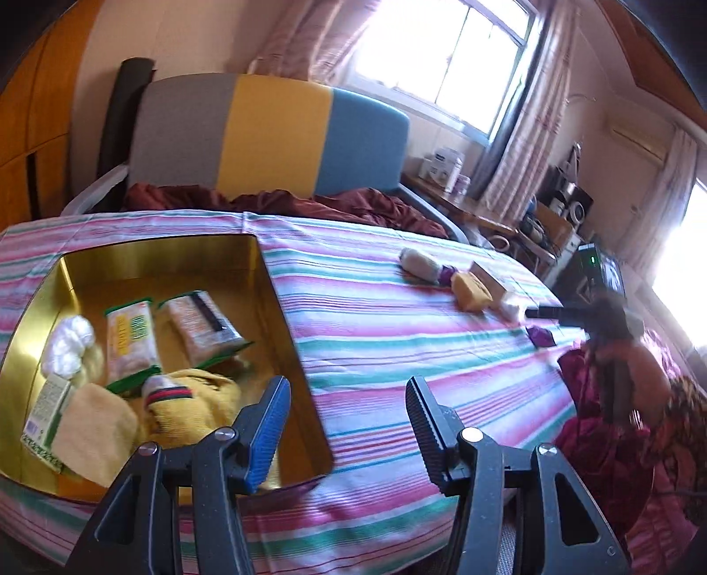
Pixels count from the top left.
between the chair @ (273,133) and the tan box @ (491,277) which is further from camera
The chair
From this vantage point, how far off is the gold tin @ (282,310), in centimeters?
21.1 centimeters
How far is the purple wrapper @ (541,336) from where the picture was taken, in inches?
15.2 inches
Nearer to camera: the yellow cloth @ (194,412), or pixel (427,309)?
The yellow cloth @ (194,412)
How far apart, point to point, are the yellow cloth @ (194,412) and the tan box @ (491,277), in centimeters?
50.4 centimeters
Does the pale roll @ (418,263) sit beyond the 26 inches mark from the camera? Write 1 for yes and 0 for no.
0
